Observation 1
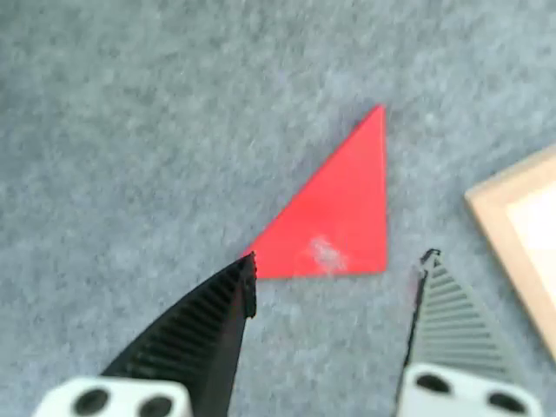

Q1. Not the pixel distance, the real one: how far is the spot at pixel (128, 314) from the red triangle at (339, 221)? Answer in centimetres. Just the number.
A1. 10.7

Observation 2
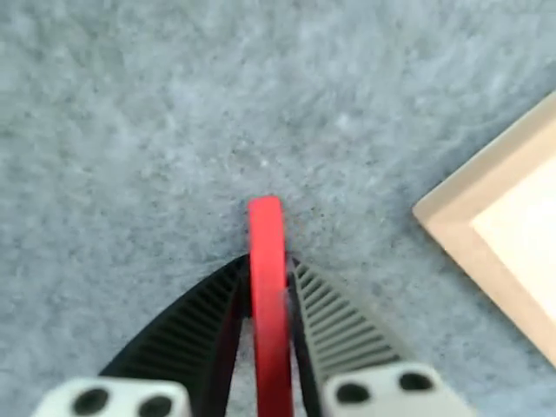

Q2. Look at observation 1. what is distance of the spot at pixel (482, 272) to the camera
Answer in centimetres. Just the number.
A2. 16.4

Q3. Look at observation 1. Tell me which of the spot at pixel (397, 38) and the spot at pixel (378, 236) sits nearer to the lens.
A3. spot at pixel (397, 38)

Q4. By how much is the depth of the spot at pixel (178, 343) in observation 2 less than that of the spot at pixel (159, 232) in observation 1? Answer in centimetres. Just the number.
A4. 7.5

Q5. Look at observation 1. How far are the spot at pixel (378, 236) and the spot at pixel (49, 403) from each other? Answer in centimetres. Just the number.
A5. 12.1

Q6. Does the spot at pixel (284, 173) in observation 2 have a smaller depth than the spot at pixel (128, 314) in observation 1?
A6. yes

